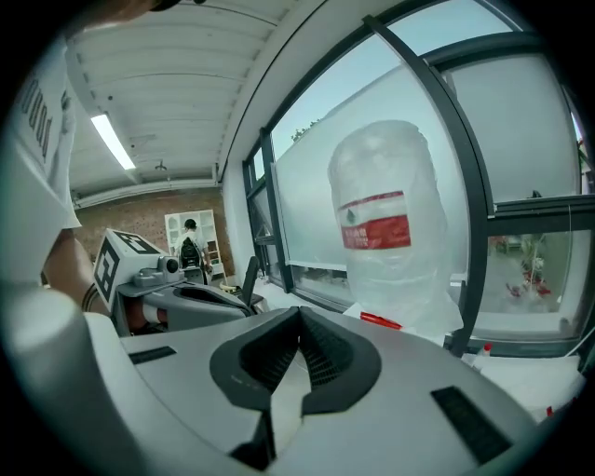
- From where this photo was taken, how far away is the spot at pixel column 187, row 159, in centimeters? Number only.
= 216.6
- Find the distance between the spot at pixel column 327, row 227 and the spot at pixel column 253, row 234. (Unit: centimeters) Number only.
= 166.6
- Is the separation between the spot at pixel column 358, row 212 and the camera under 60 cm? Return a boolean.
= True
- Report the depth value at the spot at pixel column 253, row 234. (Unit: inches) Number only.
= 97.2
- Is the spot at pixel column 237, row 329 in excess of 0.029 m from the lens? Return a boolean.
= True
